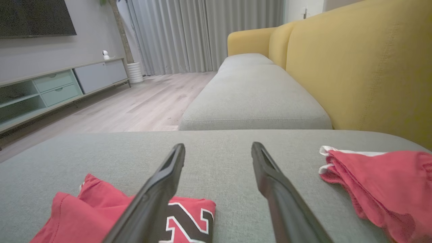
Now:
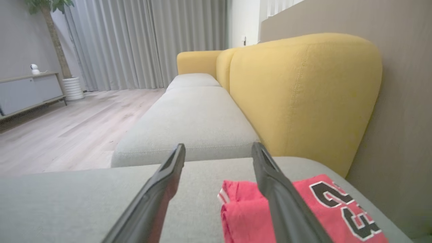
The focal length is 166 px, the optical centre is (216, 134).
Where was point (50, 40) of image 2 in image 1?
[116, 28]
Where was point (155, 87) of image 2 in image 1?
[204, 70]
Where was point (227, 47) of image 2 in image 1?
[282, 23]
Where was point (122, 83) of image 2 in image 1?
[175, 67]
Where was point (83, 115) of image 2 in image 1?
[145, 96]
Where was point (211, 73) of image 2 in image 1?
[262, 52]
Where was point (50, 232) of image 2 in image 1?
[148, 169]
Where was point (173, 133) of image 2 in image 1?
[235, 105]
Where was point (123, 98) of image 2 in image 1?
[176, 81]
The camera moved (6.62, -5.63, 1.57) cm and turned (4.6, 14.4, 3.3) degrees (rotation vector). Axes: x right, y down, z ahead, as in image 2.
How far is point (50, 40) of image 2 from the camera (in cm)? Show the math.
Match in image 1: (116, 28)
Lens distortion: too large to triangulate
Depth ≈ 255.9 cm
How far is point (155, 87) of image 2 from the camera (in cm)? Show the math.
Match in image 1: (204, 70)
Lens distortion: small
Corrected for the turn = (204, 70) rotated by (-4.6, -14.4, -3.3) degrees = (158, 84)
Parallax in x = 158 − 155 = 3 px, too small to triangulate
Depth ≈ 355.6 cm
